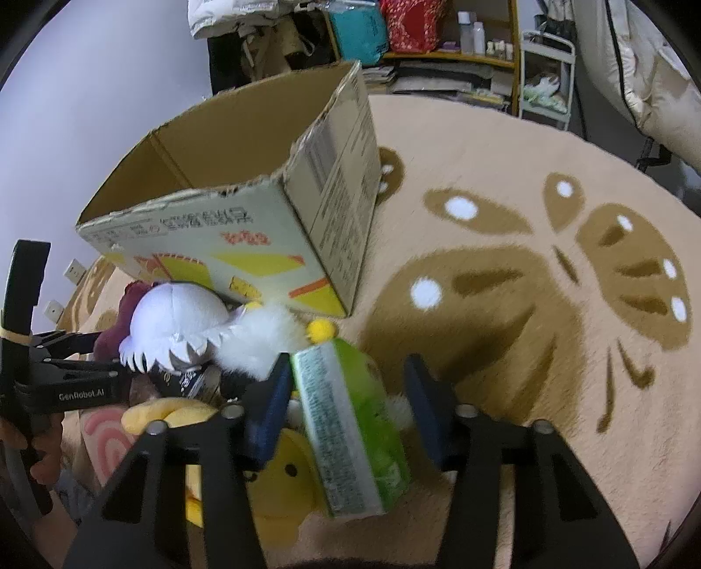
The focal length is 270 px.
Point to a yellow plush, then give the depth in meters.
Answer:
(280, 481), 0.089 meters

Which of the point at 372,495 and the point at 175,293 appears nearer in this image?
the point at 372,495

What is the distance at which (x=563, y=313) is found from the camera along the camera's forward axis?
13.7cm

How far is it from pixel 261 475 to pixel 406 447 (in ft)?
0.248

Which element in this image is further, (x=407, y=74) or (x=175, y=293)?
(x=407, y=74)

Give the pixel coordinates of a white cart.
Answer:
(547, 74)

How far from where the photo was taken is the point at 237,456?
61 mm

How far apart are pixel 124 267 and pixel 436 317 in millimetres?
274

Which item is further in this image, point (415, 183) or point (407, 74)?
point (407, 74)

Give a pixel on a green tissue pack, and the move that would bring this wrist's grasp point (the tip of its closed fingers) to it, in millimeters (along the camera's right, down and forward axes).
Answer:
[350, 424], offset (-1, 13, -38)

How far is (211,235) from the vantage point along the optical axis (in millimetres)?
111

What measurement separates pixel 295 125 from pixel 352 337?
176 mm

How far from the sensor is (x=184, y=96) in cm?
79.5

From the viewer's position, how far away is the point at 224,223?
0.332ft

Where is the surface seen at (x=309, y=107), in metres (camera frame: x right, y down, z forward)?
(-0.032, -0.144, 0.176)

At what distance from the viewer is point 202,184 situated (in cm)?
27.9

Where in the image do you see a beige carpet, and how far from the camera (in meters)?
(525, 350), 0.134 meters

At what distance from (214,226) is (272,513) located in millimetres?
124

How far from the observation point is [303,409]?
0.100 metres

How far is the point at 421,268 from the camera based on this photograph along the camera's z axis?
0.178m

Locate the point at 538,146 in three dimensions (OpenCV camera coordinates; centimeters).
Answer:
(23.3, -17.8, 23.8)
